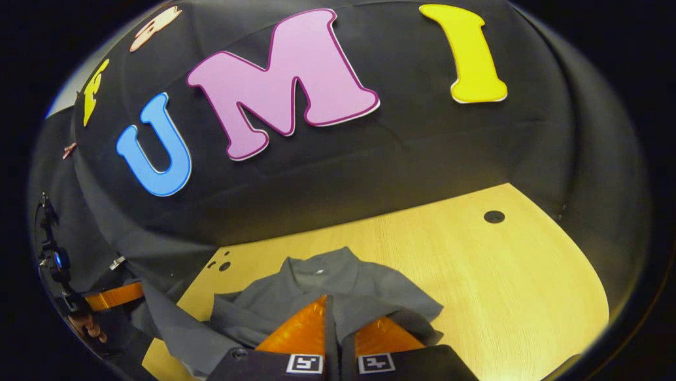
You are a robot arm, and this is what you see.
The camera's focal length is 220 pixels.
The camera's distance to the collar at column 319, row 270 comes out to 45 cm.
The depth of the table at column 502, row 281 is 24 cm.
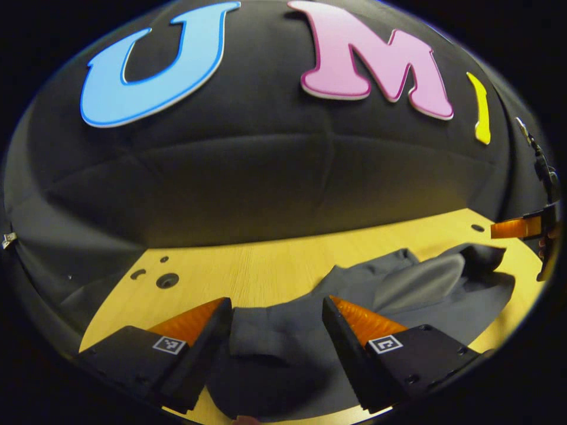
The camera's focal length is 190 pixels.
The camera's distance to the point at column 396, row 123 comes out to 26 cm.
The depth of the dark grey garment at column 430, row 283 is 23 cm.
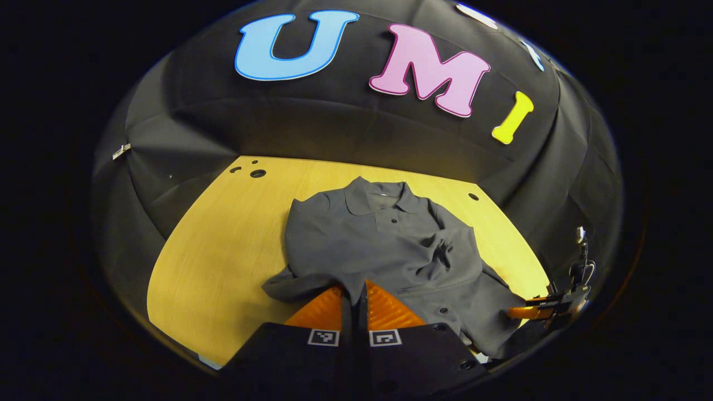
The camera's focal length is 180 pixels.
The camera's distance to the chest at column 443, row 253 comes out to 30 cm.
The depth of the dark grey polo shirt at column 384, row 245 is 33 cm.
